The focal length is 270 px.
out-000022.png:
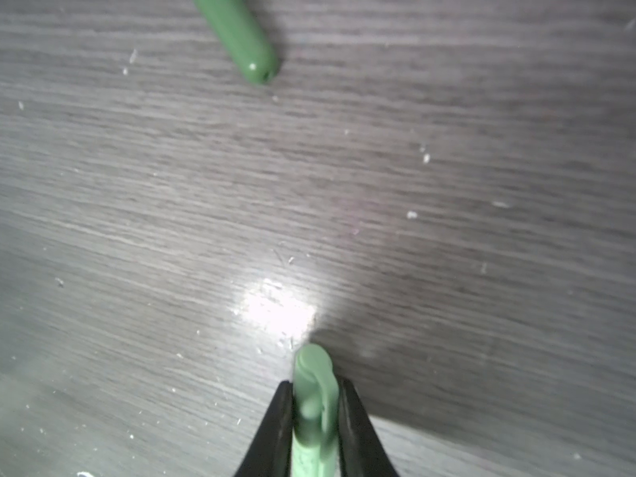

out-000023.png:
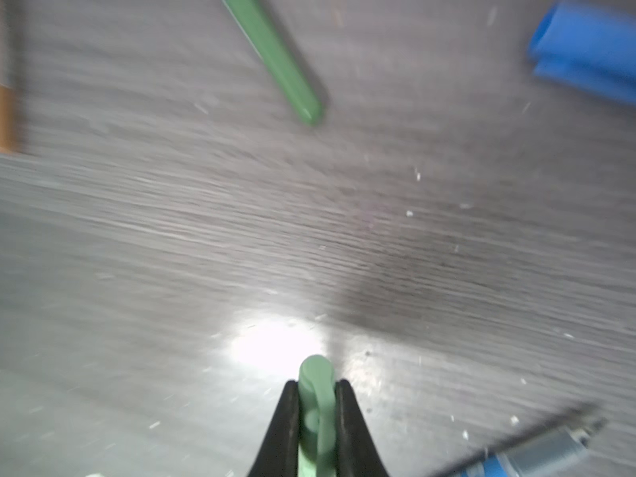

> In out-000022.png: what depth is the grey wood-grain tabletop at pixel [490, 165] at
2.6 in.
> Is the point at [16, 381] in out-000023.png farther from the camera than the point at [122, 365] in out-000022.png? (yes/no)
Yes.
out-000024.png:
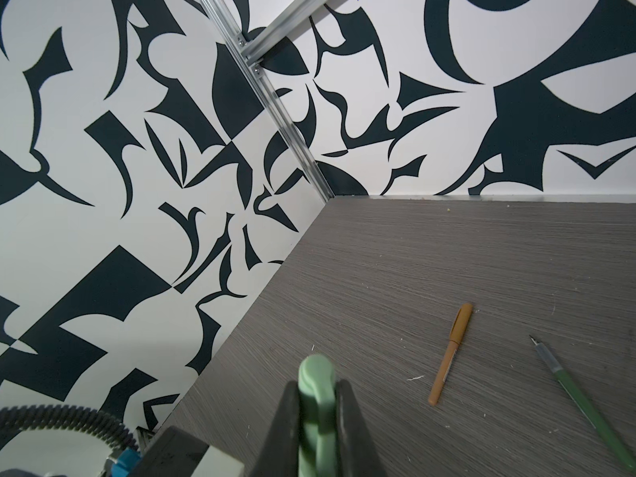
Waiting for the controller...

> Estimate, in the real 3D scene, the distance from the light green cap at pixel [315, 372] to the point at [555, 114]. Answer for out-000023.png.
4.8 in.
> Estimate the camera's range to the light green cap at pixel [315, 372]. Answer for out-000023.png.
3.3 in.
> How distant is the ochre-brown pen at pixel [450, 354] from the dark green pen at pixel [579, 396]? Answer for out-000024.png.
4.8 in.
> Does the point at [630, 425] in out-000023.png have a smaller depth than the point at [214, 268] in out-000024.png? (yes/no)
Yes.
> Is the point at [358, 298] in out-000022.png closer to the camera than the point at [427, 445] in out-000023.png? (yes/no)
Yes.
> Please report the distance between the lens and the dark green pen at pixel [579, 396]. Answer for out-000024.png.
10.4 in.
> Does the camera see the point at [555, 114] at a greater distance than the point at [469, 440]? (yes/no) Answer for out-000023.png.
No.
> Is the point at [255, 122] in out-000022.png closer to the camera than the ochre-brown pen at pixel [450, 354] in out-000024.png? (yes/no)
Yes.
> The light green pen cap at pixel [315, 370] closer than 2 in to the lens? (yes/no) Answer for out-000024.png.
No.
